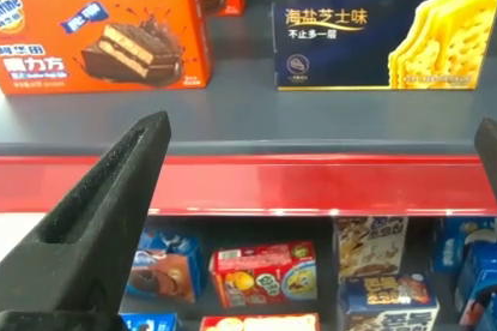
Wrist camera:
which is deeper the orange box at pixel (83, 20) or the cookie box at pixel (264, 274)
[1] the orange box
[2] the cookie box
[2] the cookie box
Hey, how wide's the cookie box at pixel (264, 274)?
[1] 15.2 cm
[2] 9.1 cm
[2] 9.1 cm
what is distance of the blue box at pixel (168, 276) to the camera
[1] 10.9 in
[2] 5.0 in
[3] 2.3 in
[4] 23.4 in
[4] 23.4 in
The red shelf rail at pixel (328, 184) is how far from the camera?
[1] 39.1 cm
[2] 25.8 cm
[2] 25.8 cm
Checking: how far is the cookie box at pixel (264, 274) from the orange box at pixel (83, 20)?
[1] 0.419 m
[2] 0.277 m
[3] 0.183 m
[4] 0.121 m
[1] 0.419 m
